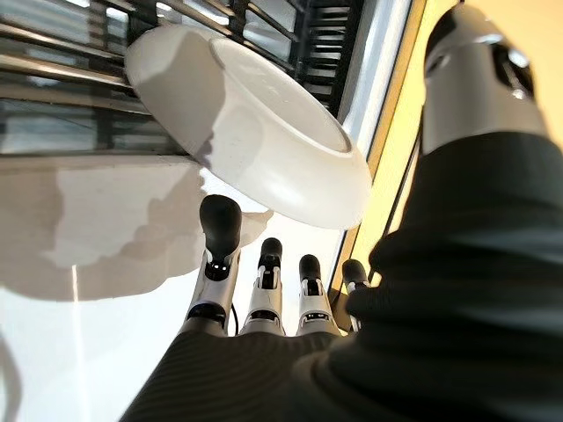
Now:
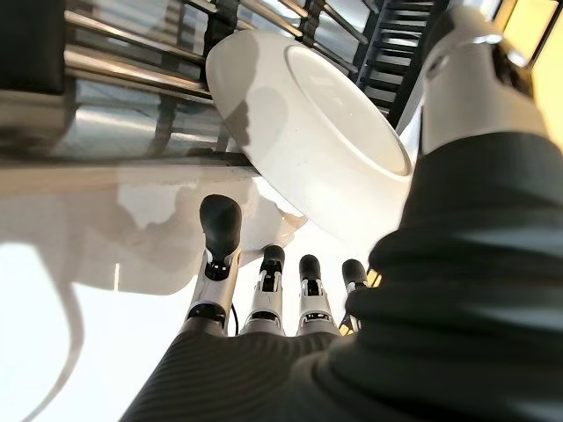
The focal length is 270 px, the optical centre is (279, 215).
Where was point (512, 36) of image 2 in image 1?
[428, 22]
